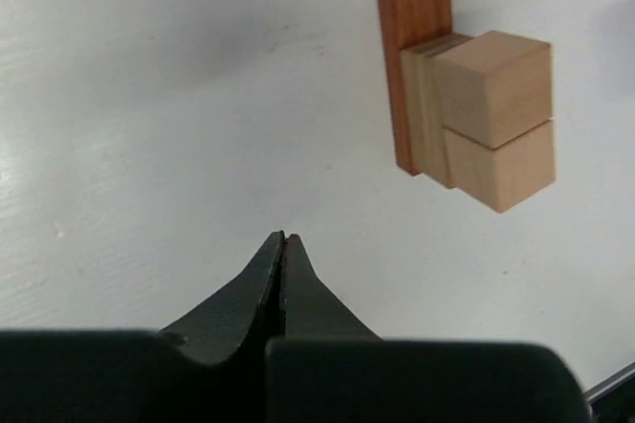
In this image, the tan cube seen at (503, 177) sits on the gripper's right.
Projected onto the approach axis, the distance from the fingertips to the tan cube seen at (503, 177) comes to 45mm.
